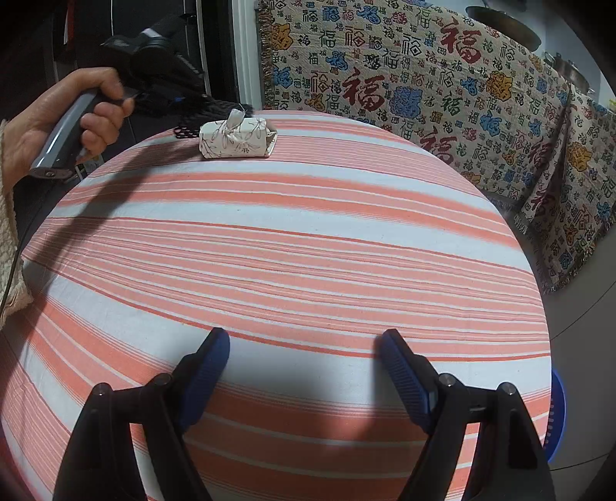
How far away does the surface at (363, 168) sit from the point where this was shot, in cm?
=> around 22.8 cm
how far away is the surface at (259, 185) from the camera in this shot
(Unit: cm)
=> around 20.4 cm
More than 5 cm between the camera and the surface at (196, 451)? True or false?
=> true
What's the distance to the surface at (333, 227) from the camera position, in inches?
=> around 6.6 in
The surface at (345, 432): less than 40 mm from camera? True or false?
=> false
